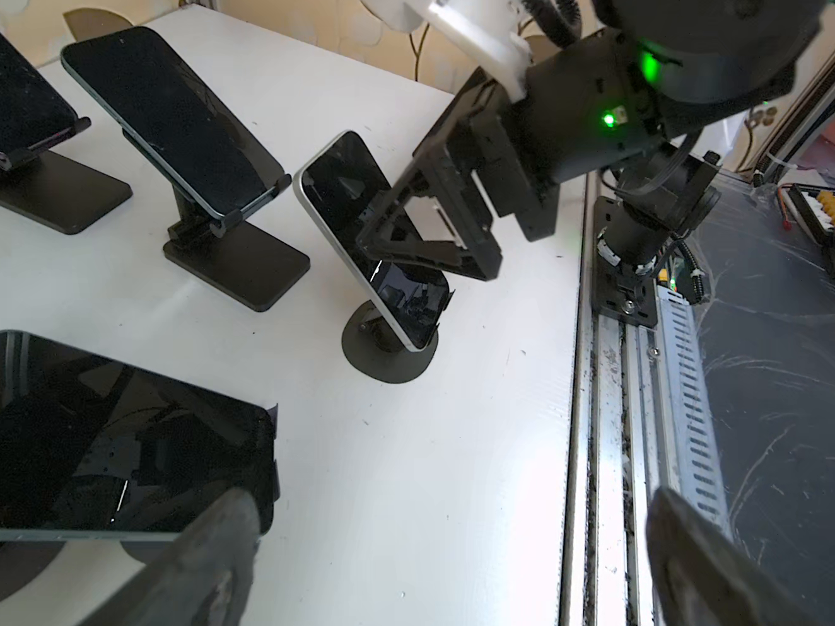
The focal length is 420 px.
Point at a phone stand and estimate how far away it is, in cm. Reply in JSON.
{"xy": [373, 350], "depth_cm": 36.8}
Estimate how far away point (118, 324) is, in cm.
33.8
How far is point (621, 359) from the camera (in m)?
0.421
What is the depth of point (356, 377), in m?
0.351
